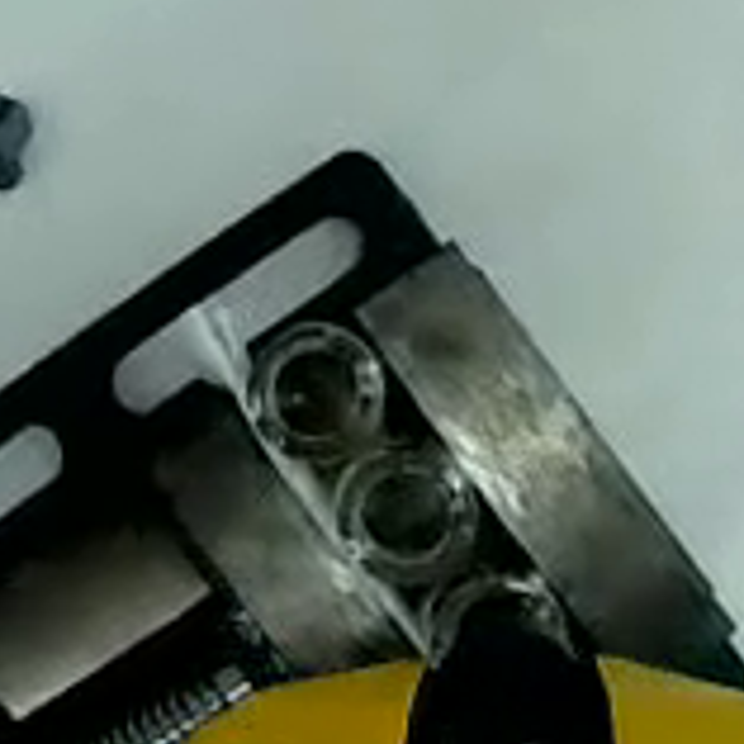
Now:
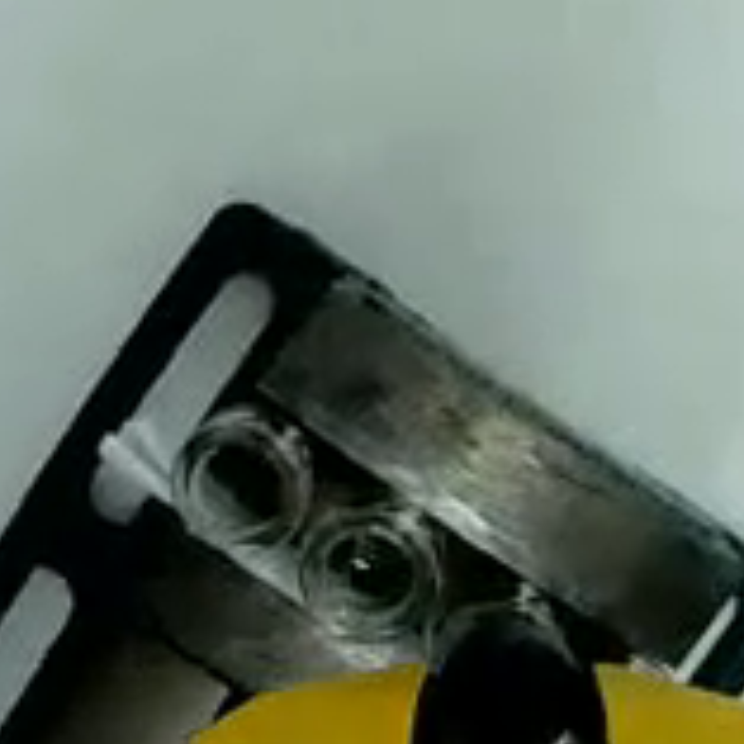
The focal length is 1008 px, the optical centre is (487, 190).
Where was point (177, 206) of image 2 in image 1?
[293, 137]
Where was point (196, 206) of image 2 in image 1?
[315, 143]
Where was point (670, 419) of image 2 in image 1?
[682, 484]
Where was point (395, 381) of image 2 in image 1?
[483, 348]
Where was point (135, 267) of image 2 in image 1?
[236, 177]
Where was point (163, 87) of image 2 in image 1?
[321, 23]
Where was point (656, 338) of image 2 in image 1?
[694, 406]
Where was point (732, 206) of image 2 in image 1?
out of view
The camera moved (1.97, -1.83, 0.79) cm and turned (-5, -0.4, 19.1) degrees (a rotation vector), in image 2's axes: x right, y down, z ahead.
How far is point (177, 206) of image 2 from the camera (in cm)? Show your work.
In image 1: (293, 137)
Lens distortion: too large to triangulate
Estimated depth ~ 19.1 cm
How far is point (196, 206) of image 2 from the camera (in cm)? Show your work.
In image 1: (315, 143)
Lens distortion: too large to triangulate
Estimated depth ~ 19.1 cm
